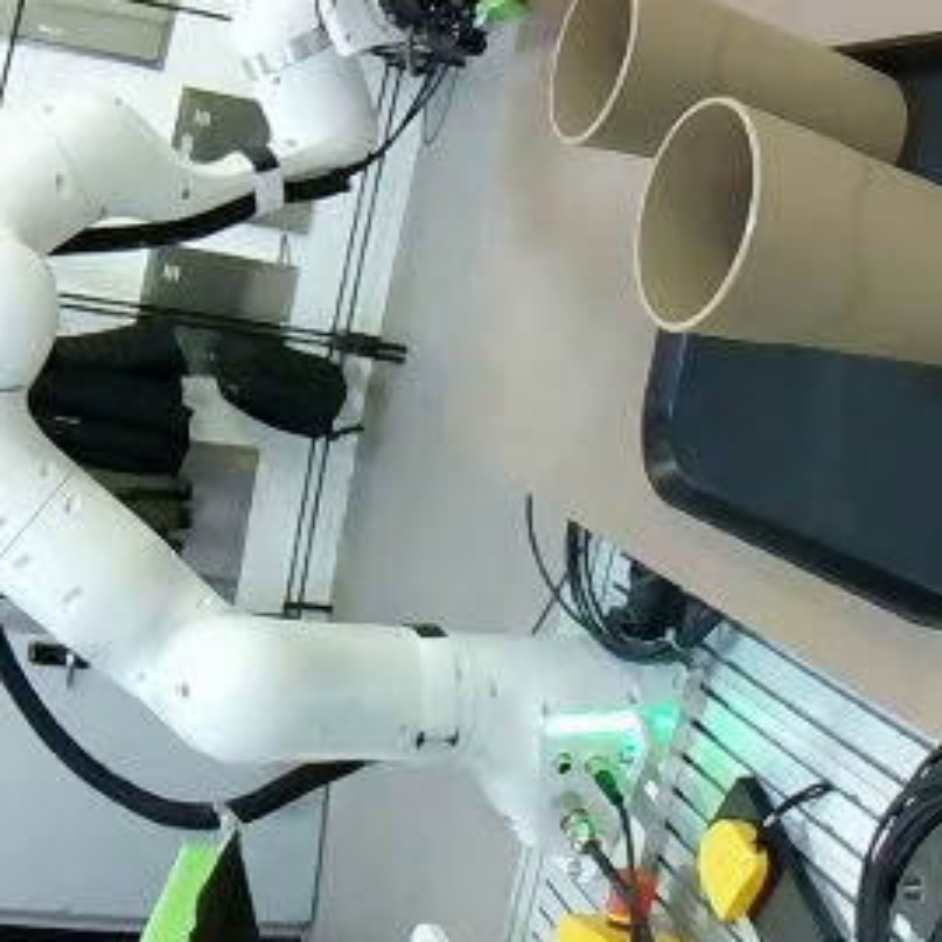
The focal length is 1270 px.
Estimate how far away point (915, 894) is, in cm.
71.3
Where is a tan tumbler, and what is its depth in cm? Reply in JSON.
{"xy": [782, 236], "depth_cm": 41.3}
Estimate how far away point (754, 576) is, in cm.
67.2
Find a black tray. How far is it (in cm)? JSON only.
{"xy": [898, 481], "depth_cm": 57.1}
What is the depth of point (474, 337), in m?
1.107
